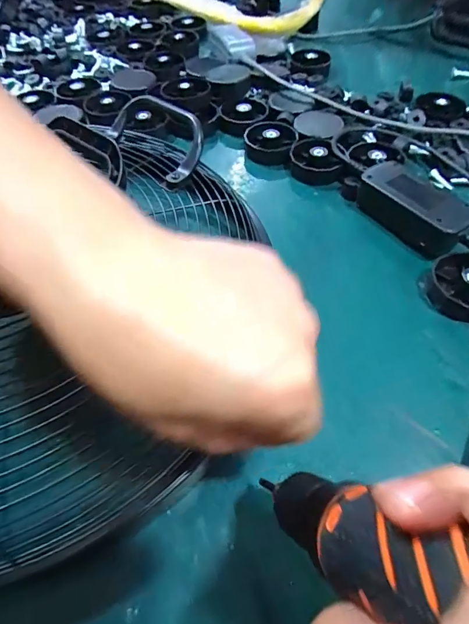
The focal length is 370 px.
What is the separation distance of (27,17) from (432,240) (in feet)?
2.70

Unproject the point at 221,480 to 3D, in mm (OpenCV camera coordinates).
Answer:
(-9, 116, 256)

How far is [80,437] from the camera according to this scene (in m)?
0.28

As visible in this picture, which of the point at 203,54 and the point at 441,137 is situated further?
the point at 203,54

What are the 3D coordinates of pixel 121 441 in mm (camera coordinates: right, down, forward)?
(-86, 99, 283)

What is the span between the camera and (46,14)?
724 millimetres

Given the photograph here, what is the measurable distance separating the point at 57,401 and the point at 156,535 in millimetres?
127

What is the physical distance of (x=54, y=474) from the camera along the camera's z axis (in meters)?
0.27

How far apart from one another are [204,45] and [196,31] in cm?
4.1

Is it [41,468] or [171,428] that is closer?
[171,428]

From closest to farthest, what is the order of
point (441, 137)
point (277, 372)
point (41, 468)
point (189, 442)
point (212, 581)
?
point (277, 372) < point (189, 442) < point (212, 581) < point (41, 468) < point (441, 137)

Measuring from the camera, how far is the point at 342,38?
2.152 feet

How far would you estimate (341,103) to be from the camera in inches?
20.36

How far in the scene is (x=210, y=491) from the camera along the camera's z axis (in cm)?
25.2

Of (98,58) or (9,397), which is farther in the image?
(98,58)

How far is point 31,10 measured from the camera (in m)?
0.73

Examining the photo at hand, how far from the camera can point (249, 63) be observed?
559mm

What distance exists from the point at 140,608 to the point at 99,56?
2.440 ft

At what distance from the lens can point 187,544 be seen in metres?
0.23

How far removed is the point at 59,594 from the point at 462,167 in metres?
0.54

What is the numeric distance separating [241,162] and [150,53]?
30.0 centimetres

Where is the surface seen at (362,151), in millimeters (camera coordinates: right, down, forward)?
(154, -193, 447)

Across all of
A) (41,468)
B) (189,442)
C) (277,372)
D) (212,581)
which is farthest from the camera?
(41,468)
